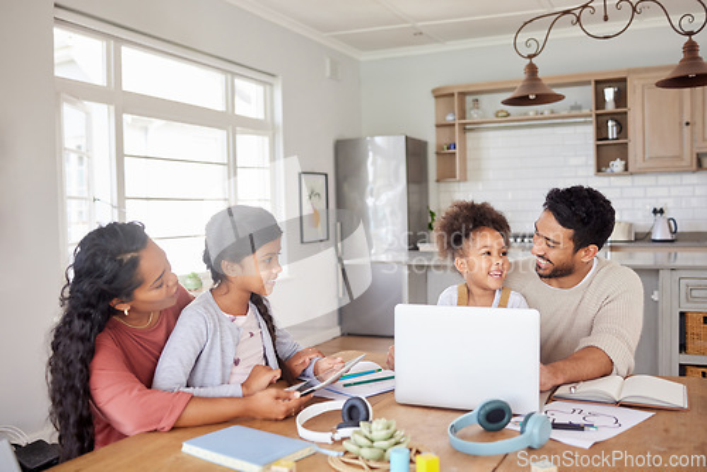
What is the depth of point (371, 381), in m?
2.06
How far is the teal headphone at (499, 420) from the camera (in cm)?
145.3
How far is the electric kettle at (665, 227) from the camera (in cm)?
605.5
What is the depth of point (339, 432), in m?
1.57
